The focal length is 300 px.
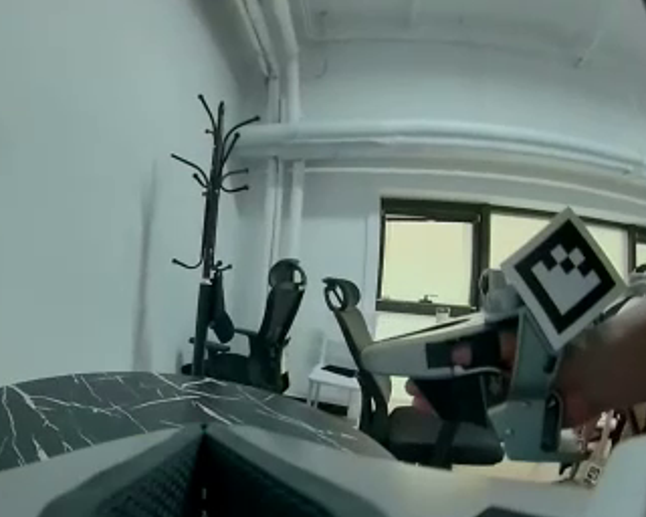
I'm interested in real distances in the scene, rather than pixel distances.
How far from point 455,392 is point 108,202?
1.165 meters

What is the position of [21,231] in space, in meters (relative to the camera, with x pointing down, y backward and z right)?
(-0.092, -0.553, -0.804)

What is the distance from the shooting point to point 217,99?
1.912m

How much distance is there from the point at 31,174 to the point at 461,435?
67.59 inches

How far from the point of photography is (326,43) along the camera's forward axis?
249.4 centimetres

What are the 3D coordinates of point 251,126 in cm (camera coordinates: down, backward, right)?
(-100.2, -217.2, -48.1)

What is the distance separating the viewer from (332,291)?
1.492m

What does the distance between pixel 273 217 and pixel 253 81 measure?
1.243 metres

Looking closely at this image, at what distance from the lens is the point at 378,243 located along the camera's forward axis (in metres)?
2.489

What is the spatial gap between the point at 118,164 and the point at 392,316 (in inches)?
89.88

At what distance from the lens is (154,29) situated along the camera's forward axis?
1.137 meters

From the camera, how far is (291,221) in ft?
7.581

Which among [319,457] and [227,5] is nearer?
[319,457]

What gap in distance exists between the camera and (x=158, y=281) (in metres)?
1.293

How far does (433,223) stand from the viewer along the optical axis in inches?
107.89

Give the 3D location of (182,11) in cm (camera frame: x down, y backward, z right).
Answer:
(-148.5, -138.9, -67.3)

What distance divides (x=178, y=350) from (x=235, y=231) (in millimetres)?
1160

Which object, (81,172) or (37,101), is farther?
(81,172)

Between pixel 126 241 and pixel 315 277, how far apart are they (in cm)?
159.0

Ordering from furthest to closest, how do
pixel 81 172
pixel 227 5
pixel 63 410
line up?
pixel 227 5
pixel 81 172
pixel 63 410

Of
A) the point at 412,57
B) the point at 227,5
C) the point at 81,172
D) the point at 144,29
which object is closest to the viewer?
the point at 81,172

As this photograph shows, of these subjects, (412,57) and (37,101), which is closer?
(37,101)

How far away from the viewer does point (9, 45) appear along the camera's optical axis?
0.436 meters
